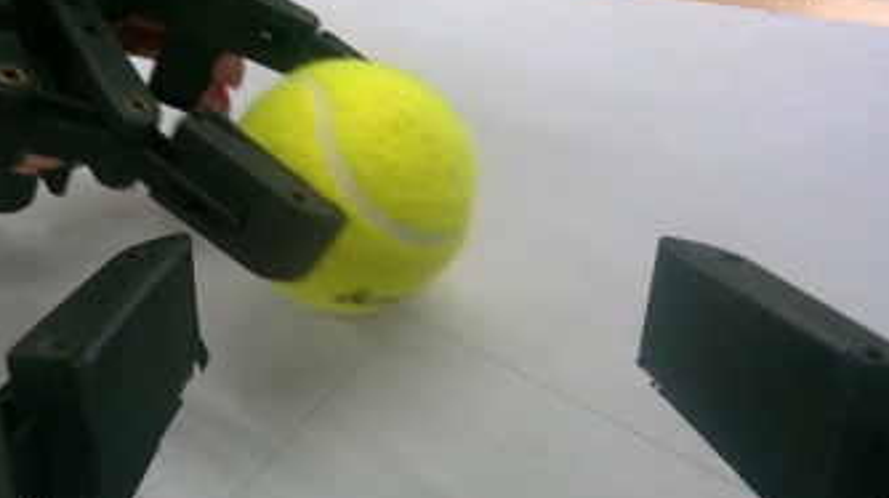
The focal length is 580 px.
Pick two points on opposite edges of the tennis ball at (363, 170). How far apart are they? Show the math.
Physical span ≈ 6.5 cm
Edges: (339, 60), (393, 302)
Apparent span = sqrt((393 - 339)^2 + (302 - 60)^2) = 248 px
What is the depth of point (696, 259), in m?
0.083
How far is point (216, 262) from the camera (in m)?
0.222
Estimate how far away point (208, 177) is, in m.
0.123
